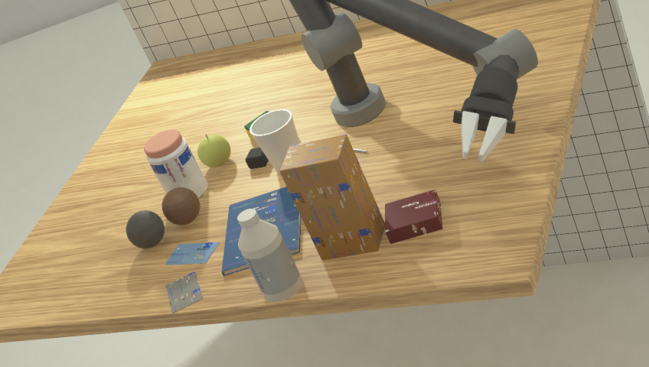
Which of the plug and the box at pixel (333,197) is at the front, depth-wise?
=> the box
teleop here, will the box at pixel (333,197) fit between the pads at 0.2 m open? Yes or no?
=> yes
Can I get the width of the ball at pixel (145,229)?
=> around 0.06 m
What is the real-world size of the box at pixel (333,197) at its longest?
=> around 0.19 m
